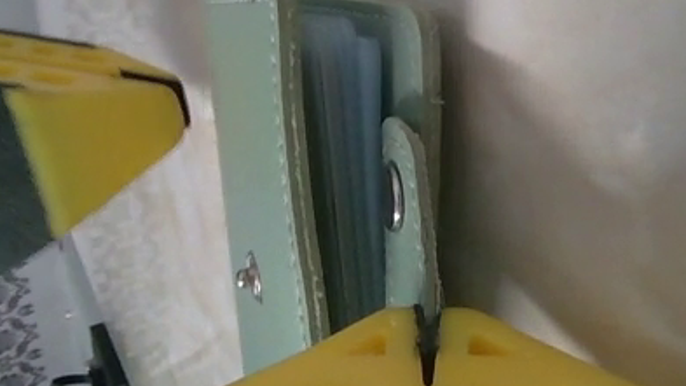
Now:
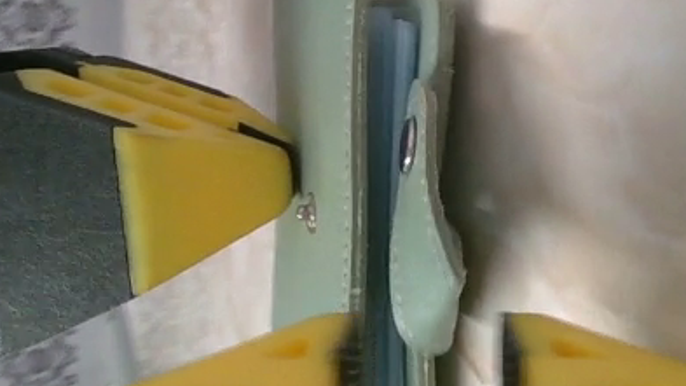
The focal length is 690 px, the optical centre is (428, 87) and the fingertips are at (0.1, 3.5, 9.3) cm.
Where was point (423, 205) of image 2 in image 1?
[419, 271]
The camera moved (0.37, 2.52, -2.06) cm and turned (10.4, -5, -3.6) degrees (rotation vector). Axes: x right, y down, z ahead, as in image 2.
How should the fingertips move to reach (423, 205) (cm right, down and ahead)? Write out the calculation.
In image 1: (419, 271)
Lens distortion: small
Without the rotation = (419, 271) rotated by (-10.4, 5, 3.6) degrees = (464, 415)
Shift in y = 415 - 205 = 210 px
Pixels from centre = 415 - 87 = 328 px
Depth = (focal length * move down - pixels from centre * move ahead) / shift = (690 * 2.52 - 328 * (-2.06)) / 210 = (1738.8 - (-675.68)) / 210 = 2414.48 / 210 = 11.5 cm
Right of the camera = (x - centre x) * depth / focal length = (423 - 428) * 11.5 / 690 = -0.1 cm
Down from the camera = (y - centre y) * depth / focal length = (205 - 87) * 11.5 / 690 = 2.0 cm
Offset = (right, down, depth) - fingertips = (-0.1, 2.0, 11.5) - (0.1, 3.5, 9.3) = (-0.2, -1.5, 2.2) cm
Would the fingertips close on that exact spot? no
